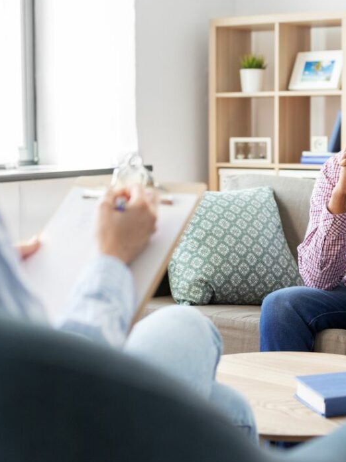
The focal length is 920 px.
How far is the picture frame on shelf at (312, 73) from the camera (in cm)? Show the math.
Edges: (292, 71), (341, 71)
Real size: about 24.9 cm
Apparent size = 341 - 292 = 49 px
Distance = focal length * real size / apparent size = 920 * 24.9 / 49 = 467.5 cm
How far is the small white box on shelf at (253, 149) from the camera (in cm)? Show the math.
Edges: (229, 150), (271, 150)
Real size: about 22.1 cm
Apparent size = 271 - 229 = 42 px
Distance = focal length * real size / apparent size = 920 * 22.1 / 42 = 484.1 cm
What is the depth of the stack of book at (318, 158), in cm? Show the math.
Edges: (301, 154), (333, 156)
Real size: about 15.6 cm
Apparent size = sqrt((333 - 301)^2 + (156 - 154)^2) = 32 px
Distance = focal length * real size / apparent size = 920 * 15.6 / 32 = 448.5 cm
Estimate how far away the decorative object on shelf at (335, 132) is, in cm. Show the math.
Edges: (338, 110), (334, 153)
Real size: about 20.7 cm
Apparent size = sqrt((338 - 334)^2 + (153 - 110)^2) = 43 px
Distance = focal length * real size / apparent size = 920 * 20.7 / 43 = 442.9 cm
